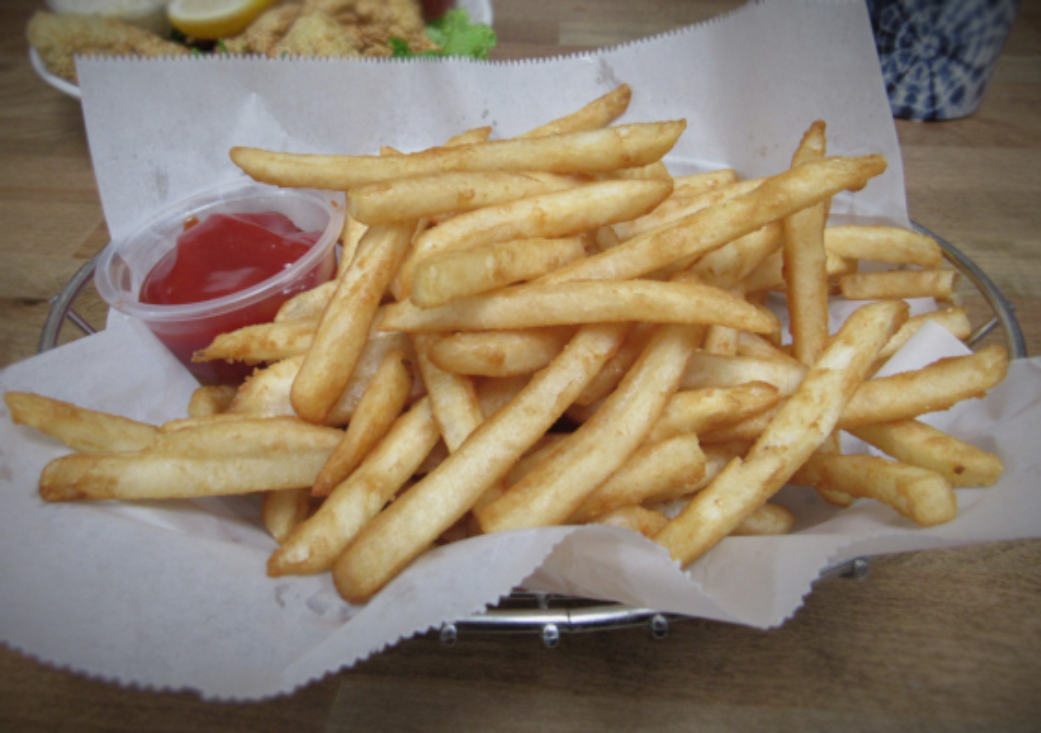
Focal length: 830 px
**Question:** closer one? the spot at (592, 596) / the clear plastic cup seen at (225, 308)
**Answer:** the spot at (592, 596)

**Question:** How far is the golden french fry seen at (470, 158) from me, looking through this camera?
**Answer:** 177 millimeters

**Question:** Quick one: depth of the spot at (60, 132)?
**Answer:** 335 millimeters

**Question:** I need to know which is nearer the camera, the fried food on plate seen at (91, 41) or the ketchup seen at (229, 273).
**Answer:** the ketchup

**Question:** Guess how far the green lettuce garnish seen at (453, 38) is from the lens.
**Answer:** 351 millimeters

